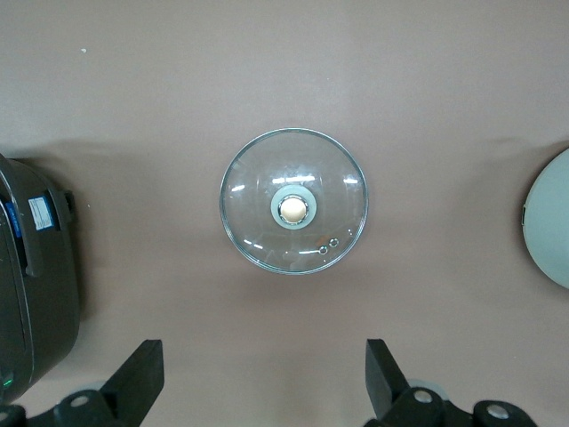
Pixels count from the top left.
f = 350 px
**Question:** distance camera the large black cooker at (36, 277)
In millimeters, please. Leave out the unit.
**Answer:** 466

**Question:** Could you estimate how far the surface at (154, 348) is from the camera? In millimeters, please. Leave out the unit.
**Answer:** 156

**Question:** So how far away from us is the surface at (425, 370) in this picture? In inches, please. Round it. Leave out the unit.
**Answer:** 24

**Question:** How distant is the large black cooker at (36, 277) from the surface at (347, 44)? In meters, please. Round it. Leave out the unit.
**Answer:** 0.55

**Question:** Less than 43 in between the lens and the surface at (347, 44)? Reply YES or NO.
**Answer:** YES

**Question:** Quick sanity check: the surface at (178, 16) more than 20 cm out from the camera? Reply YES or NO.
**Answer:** YES

